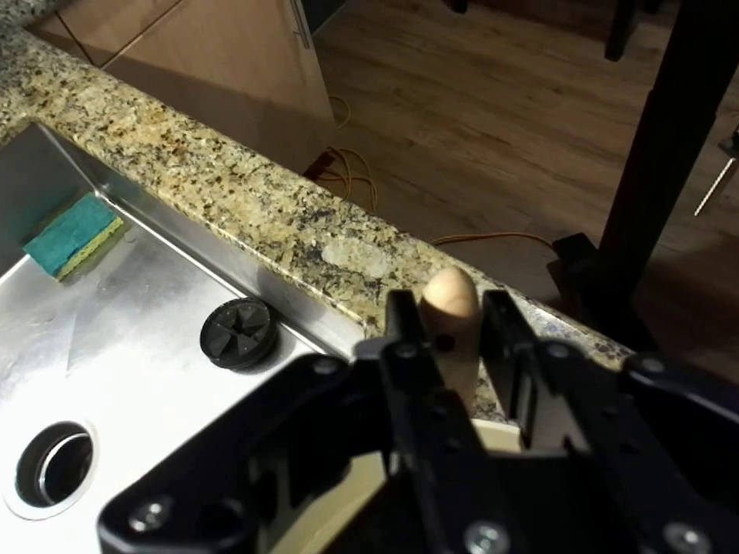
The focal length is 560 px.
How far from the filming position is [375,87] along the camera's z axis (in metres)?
1.81

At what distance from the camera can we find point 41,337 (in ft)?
2.25

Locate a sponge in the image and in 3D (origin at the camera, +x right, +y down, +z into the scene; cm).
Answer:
[75, 235], at (-38.4, -5.4, 72.4)

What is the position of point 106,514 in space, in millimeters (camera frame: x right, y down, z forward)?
(-38, 35, 81)

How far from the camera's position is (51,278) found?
0.72 metres

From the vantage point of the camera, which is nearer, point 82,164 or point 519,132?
point 82,164

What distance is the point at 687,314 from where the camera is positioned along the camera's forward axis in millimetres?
1294

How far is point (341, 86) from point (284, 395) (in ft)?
6.04

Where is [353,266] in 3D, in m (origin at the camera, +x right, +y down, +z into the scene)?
(-0.013, -0.009, 0.474)

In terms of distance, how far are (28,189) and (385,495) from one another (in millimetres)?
764

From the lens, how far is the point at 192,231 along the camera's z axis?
588 mm

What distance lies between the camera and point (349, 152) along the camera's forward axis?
66.50 inches

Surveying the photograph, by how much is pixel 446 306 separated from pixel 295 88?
130.5 cm

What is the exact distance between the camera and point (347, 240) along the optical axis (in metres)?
0.49

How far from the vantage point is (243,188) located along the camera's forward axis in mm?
536

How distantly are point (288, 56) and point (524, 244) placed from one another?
0.73 meters

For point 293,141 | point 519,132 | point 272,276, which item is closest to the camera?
point 272,276

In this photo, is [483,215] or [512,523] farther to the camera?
[483,215]

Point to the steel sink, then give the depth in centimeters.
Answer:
[148, 330], 66.8 centimeters
